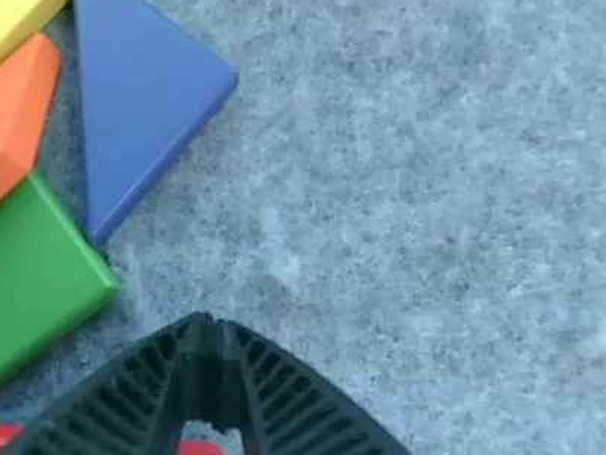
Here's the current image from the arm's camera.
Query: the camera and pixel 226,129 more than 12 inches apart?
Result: No.
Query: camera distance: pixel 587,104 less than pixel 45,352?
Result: No.
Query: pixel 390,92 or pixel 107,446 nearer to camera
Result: Pixel 107,446.
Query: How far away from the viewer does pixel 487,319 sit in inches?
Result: 5.8 inches.
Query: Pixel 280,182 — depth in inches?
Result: 5.8 inches.
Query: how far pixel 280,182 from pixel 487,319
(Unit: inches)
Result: 2.1 inches.
